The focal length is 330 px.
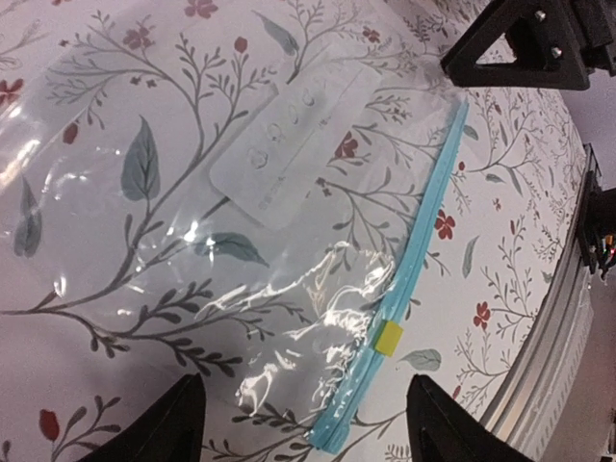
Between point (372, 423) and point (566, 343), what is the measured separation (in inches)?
10.08

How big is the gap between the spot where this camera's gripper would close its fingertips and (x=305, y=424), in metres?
0.033

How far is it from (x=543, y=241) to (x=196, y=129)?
285 millimetres

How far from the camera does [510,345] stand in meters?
0.187

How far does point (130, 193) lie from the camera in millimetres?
101

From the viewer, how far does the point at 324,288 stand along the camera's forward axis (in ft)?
0.422

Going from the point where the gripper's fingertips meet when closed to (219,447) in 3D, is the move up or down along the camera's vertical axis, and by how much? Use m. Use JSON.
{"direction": "down", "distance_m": 0.027}

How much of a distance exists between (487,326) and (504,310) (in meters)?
0.025

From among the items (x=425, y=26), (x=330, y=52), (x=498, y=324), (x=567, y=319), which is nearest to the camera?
(x=330, y=52)

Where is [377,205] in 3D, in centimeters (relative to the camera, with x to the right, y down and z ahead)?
(3.4, -1.0, 15.0)

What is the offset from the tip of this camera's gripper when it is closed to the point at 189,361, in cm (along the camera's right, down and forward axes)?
(-3.9, -0.6, 0.6)

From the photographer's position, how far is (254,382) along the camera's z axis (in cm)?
10.8

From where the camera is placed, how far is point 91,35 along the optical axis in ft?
0.329

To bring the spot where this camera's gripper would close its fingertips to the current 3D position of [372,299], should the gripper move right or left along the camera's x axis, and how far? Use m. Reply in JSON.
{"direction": "right", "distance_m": 0.029}

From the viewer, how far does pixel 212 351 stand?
0.104 metres

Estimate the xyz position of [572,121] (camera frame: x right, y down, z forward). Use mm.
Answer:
(446, -174, 403)

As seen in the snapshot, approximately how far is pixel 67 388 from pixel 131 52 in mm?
126

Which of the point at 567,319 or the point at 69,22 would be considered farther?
the point at 567,319

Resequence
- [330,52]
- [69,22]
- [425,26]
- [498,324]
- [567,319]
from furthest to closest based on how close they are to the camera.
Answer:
[567,319]
[425,26]
[498,324]
[330,52]
[69,22]

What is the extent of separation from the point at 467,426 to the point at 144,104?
0.143 m

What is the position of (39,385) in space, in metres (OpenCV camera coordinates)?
(-0.086, 0.051, 0.073)

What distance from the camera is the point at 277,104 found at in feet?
0.441

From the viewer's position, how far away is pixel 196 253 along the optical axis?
10.8cm

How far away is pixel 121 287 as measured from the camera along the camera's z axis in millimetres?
94

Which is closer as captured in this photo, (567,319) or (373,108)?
(373,108)

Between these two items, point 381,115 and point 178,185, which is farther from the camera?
point 381,115

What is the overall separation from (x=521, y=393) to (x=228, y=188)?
9.69 inches
